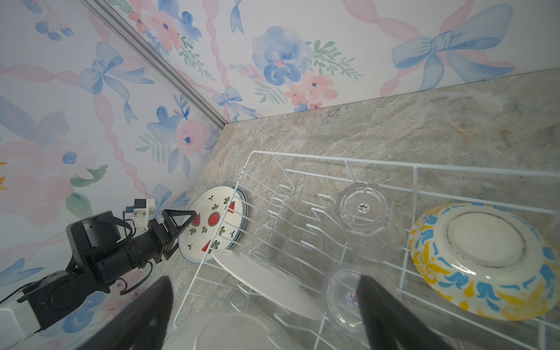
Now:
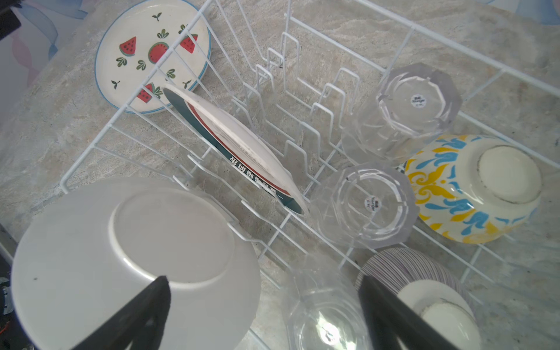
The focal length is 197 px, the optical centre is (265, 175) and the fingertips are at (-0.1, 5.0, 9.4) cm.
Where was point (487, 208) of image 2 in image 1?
[483, 278]
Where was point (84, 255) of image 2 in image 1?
out of view
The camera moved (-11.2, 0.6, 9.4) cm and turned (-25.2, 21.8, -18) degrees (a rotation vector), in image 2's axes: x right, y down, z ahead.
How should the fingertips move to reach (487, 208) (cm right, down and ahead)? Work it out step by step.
In image 1: (483, 278)
Lens distortion: small
With the camera's turn undone = (483, 278) rotated by (25.2, -21.8, 18) degrees = (331, 204)
Shift in x = 331 - 487 = -156 px
Pixels from centre = 331 - 265 = 66 px
Depth = (focal length * move right - pixels from centre * move ahead) / shift = (197 * (-11.2) - 66 * 9.4) / (-156) = (-2206.4 - 620.4) / (-156) = -2826.8 / (-156) = 18.1 cm
Right of the camera ~ 20.6 cm
Down from the camera ~ 2.9 cm
From the fingertips = (right, down, depth) - fingertips = (20.6, 2.9, 18.1) - (-0.1, 5.0, 9.4) = (20.7, -2.1, 8.7) cm
Would the fingertips close on that exact spot? no
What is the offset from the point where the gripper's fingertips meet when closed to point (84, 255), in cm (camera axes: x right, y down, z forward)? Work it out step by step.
In image 1: out of view, so can't triangulate
Depth by eye ~ 13.0 cm
Right of the camera ~ -11.9 cm
Down from the camera ~ 5.0 cm
From the fingertips = (right, down, depth) - fingertips = (-11.9, 5.0, 13.0) - (-0.1, 5.0, 9.4) = (-11.8, 0.0, 3.6) cm
Would the fingertips close on that exact spot? no
